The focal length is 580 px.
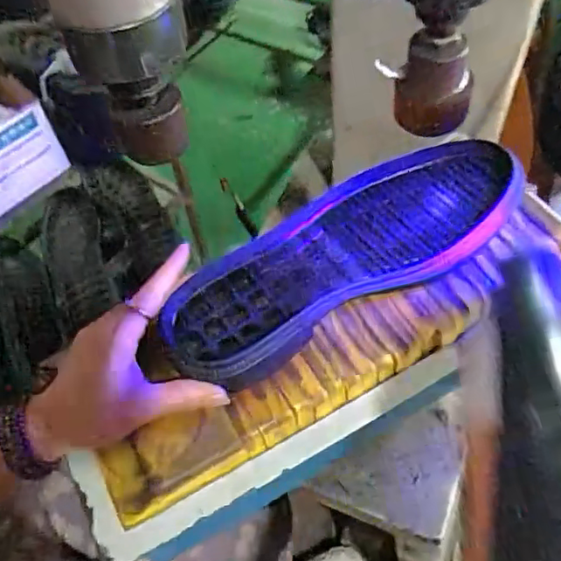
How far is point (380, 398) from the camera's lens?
425 millimetres

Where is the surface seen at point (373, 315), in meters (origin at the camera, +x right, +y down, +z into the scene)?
(0.069, 0.026, 0.428)

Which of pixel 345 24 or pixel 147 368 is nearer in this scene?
pixel 147 368

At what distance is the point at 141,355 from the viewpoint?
39.4 centimetres

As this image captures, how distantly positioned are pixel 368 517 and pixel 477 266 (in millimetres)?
259

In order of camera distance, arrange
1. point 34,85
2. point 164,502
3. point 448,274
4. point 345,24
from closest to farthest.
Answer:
point 164,502 → point 448,274 → point 345,24 → point 34,85

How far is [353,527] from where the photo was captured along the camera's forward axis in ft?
3.395

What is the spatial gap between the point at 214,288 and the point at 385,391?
0.150m

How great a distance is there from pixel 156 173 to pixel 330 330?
662 millimetres

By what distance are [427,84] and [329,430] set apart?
24.3 centimetres

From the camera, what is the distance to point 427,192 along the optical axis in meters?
0.463

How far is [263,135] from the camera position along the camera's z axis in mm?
1849

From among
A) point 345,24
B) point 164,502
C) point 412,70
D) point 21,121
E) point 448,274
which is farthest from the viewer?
point 21,121

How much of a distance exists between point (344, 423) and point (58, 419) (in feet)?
0.656

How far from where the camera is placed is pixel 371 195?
0.473 metres

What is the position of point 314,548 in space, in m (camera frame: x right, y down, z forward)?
(0.062, 0.494, 1.061)

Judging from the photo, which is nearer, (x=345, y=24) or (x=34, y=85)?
(x=345, y=24)

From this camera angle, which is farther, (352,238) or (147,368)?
(352,238)

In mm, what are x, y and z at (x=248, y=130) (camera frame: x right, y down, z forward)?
(-102, -479, 1837)

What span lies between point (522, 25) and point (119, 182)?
707 millimetres

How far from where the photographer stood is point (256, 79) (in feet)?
5.865

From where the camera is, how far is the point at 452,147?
46.2cm

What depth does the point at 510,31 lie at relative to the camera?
48.1 cm
